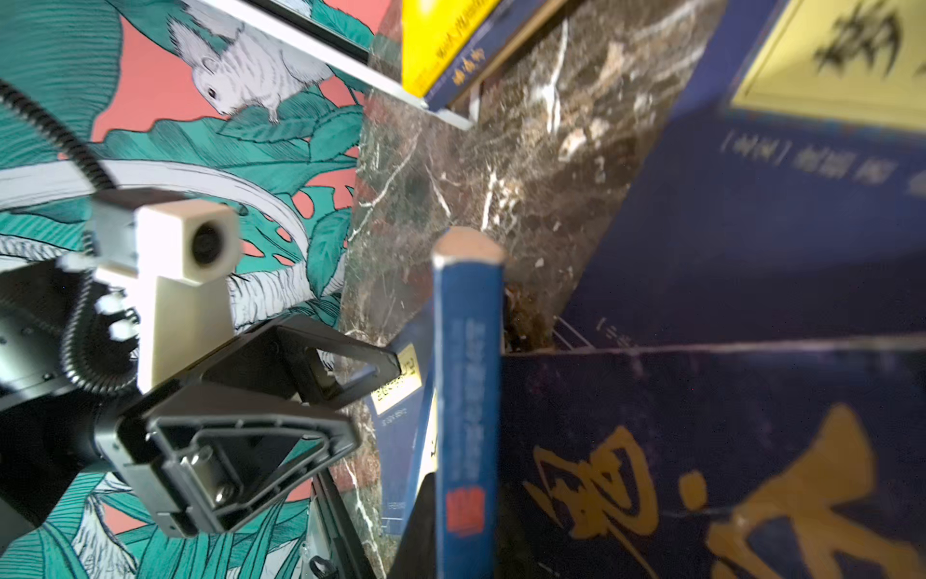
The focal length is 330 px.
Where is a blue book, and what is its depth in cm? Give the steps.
Pixel: (490, 51)
Edge pixels: (475, 32), (503, 61)
Apparent size = √((503 − 475)² + (61 − 32)²) = 40 px
True size ≈ 2.3 cm
Depth = focal length × true size ÷ apparent size = 330 × 2.3 ÷ 40 = 19.0 cm
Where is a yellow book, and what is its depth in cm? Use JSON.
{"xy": [439, 22], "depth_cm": 17.4}
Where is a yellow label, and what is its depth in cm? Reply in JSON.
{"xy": [840, 61], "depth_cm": 7.5}
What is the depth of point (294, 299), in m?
0.590
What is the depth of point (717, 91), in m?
0.094
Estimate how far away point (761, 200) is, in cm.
8.4
